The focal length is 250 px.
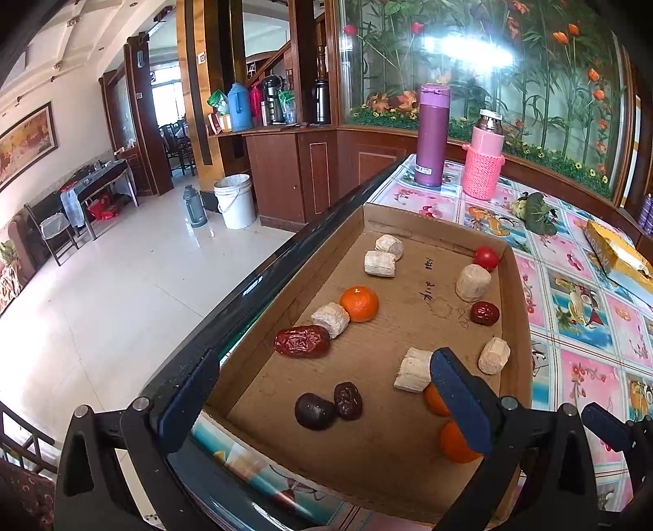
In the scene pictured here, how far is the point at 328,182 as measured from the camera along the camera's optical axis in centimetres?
153.7

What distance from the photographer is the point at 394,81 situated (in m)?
1.036

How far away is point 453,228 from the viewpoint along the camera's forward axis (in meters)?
0.283

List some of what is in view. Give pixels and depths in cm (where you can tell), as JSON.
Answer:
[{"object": "shallow cardboard tray", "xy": [408, 458], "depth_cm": 12.9}, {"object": "purple flask", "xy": [432, 135], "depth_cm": 41.2}, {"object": "pink knitted-sleeve bottle", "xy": [484, 157], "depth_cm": 37.4}, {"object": "red tomato", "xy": [487, 258], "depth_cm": 25.4}, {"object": "yellow packet", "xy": [616, 253]}]

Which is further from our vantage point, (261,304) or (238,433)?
(261,304)

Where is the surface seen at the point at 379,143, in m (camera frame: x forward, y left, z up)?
(1.249, -0.306, 0.740)

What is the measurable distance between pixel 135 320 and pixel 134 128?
2935mm

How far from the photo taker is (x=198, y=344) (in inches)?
8.30

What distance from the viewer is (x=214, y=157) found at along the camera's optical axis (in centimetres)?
179.5

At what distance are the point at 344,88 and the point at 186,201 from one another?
4.938ft

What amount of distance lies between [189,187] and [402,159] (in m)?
1.872

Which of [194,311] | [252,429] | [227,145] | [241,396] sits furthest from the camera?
[227,145]

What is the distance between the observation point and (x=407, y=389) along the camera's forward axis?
15.6 centimetres

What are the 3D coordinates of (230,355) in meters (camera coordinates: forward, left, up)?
(0.160, 0.066, -0.056)

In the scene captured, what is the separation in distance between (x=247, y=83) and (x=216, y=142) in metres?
0.568

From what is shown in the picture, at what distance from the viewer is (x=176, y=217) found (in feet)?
7.208

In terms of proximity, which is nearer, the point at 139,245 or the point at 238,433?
the point at 238,433

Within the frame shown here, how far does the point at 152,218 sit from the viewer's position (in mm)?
2286
